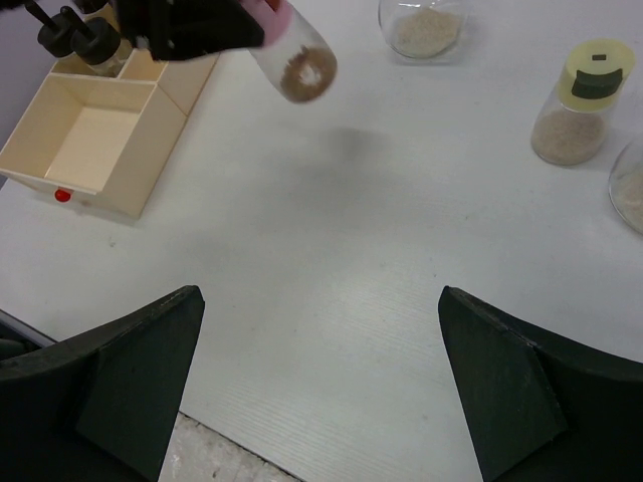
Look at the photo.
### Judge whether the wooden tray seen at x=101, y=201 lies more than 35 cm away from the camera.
yes

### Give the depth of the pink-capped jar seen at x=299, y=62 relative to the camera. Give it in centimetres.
Estimated at 32.7 cm.

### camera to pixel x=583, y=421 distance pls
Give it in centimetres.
Depth: 6.5 cm.

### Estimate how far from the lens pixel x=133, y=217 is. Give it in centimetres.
Roughly 53.2 cm from the viewpoint.

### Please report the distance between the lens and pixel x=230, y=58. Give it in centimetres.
It's roughly 59.2 cm from the lens.

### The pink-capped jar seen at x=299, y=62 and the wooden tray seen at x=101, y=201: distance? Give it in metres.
0.326 m

